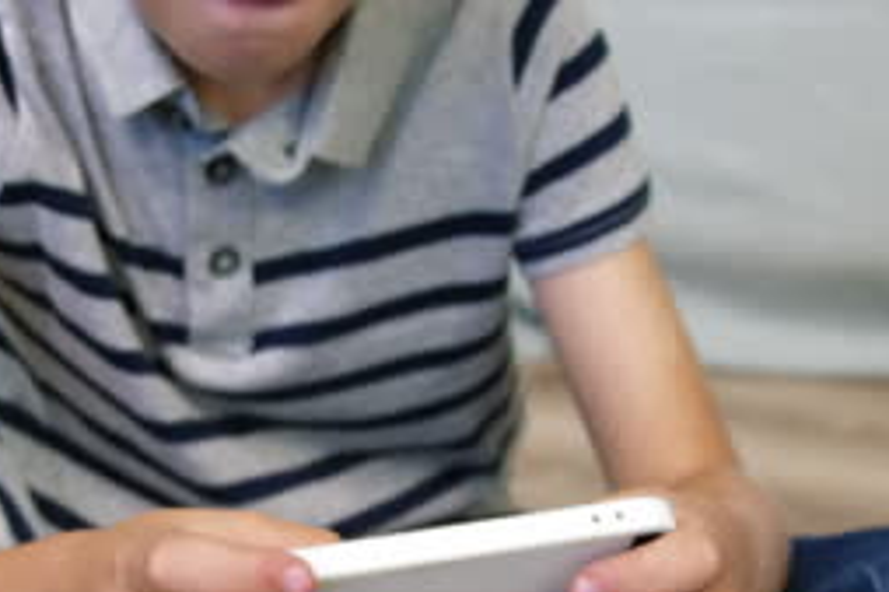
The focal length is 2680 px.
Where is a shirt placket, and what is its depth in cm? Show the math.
Pixel: (222, 253)
Opposite edges: (218, 148), (222, 352)
Span in the image = √((222 − 218)² + (352 − 148)²) = 204 px
Actual span ≈ 7.4 cm
Distance from the camera = focal length × actual span ÷ span in the image = 2680 × 7.4 ÷ 204 = 97.2 cm
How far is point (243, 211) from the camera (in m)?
0.97
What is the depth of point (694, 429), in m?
0.99
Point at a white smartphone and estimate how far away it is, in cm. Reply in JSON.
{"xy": [439, 586], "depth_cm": 76.0}
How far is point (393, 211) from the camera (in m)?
0.99
